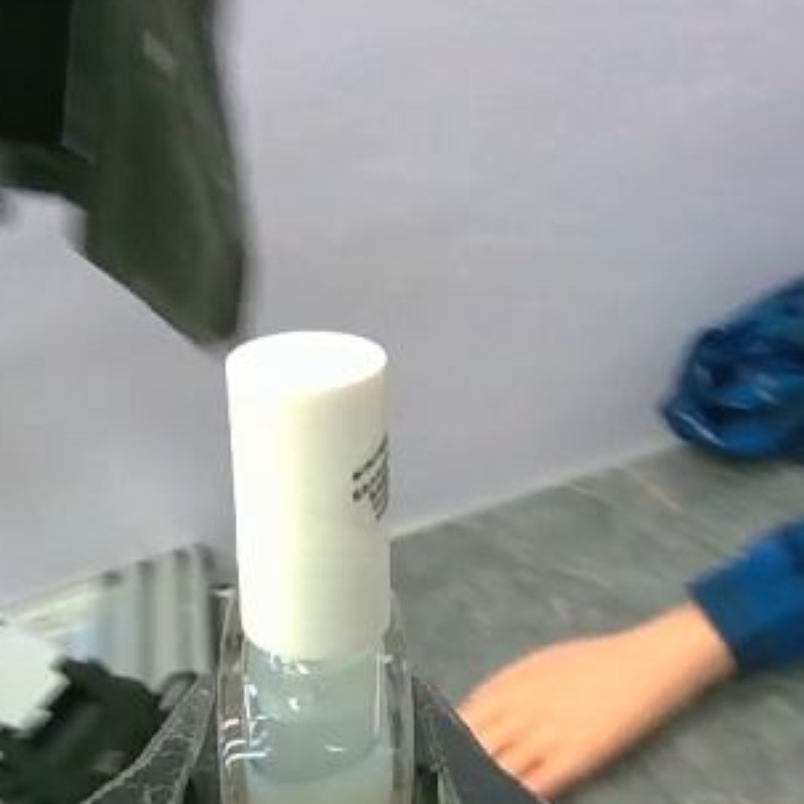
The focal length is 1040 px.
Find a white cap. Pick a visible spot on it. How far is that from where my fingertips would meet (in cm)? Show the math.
Where the fingertips would meet: at (324, 704), depth ≈ 14.9 cm
White cap: at (309, 396), depth ≈ 9.4 cm
Ahead = object depth − fingertip depth = 9.4 − 14.9 = -5.5 cm
Right of the fingertips ≈ -0.1 cm
Down from the fingertips ≈ -3.5 cm
Distance = √(ahead² + right² + down²) = √((-5.5)² + (-0.1)² + (-3.5)²) = 6.5 cm
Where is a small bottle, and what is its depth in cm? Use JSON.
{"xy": [317, 691], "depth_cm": 11.0}
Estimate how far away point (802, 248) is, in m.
0.762
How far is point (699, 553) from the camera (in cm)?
66.8
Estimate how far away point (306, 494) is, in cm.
9.8
